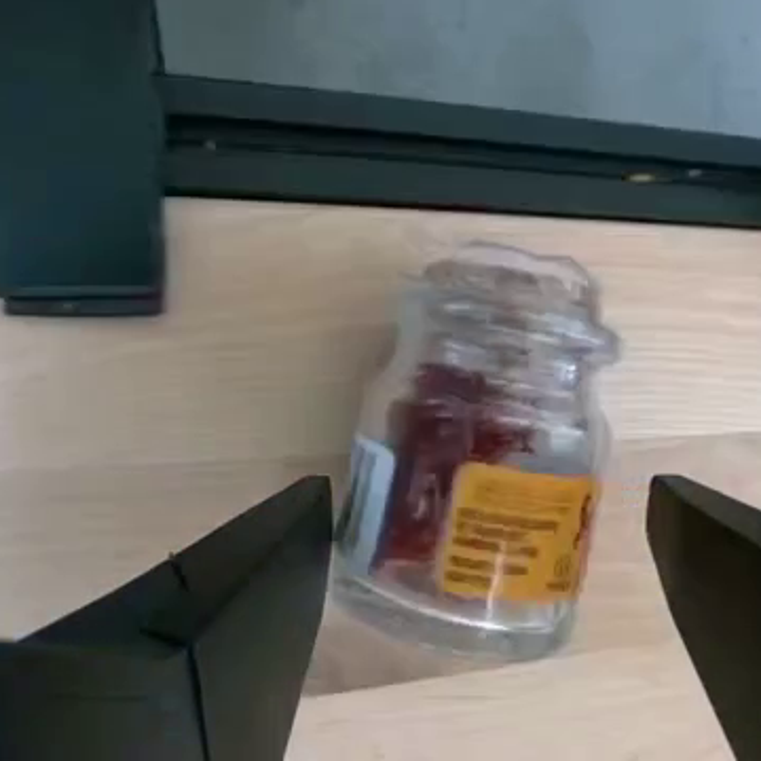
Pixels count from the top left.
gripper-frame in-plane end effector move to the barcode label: 1.8 cm left / 0.9 cm up
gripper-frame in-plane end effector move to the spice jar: 0.2 cm left / 1.6 cm up
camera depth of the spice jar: 9.8 cm
